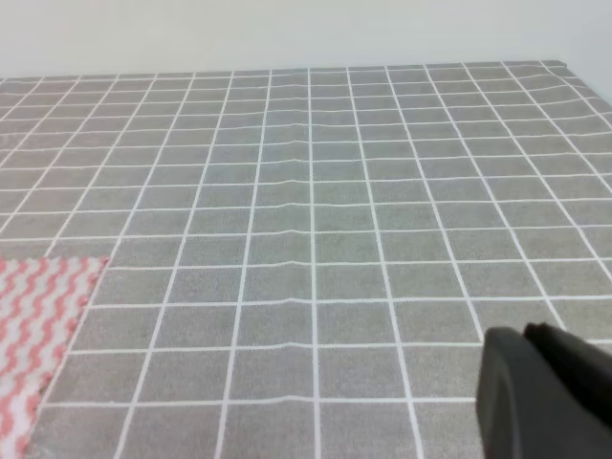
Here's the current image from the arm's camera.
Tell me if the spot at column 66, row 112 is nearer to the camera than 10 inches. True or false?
false
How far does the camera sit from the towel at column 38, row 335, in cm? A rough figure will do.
34 centimeters
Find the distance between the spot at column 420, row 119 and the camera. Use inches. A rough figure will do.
22 inches
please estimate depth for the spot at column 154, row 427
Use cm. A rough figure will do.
28 centimeters
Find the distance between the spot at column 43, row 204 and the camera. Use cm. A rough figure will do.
46 centimeters
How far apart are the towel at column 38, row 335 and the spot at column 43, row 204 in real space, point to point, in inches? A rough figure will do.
6 inches
